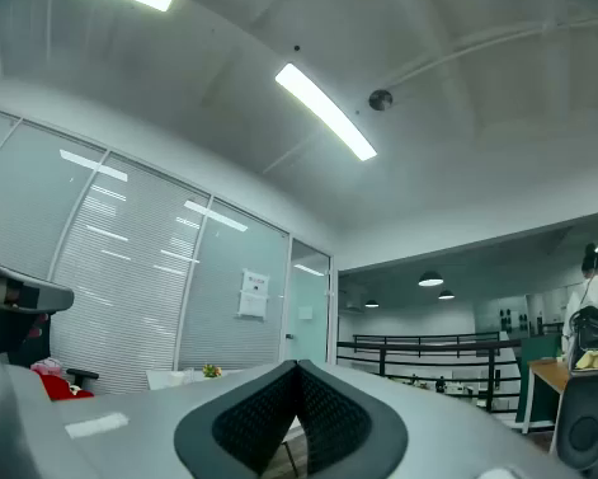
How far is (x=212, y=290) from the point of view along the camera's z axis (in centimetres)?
164.0

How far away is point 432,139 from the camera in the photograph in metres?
2.306

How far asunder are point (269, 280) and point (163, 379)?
1.417m

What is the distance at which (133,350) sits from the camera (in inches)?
40.68

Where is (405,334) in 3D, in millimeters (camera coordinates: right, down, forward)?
(3576, 3069, 5375)

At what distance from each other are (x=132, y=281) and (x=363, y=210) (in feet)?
10.393

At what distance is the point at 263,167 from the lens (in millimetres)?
2489

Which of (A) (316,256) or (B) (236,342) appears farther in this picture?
(A) (316,256)

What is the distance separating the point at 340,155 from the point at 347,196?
895 mm

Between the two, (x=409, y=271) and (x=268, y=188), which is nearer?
(x=268, y=188)

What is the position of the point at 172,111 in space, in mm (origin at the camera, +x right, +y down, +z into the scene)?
(-1400, -1486, 1782)

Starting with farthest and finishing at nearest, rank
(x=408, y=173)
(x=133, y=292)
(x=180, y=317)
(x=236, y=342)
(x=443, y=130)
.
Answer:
(x=408, y=173) → (x=443, y=130) → (x=236, y=342) → (x=180, y=317) → (x=133, y=292)

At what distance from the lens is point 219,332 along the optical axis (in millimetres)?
1554

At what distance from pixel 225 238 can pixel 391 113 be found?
249.8cm

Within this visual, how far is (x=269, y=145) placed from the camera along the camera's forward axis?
256.7 cm

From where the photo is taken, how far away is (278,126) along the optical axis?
2.317m

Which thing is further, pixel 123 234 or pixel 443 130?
pixel 443 130

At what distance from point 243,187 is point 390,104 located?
5.511ft

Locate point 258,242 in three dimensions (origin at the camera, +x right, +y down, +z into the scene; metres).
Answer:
(-0.457, 0.023, 2.146)

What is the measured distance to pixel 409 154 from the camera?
2.631 metres

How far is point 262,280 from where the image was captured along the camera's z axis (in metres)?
2.028

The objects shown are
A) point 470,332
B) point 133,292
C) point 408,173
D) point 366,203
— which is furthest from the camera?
point 470,332

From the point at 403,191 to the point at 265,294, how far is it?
245.4 centimetres
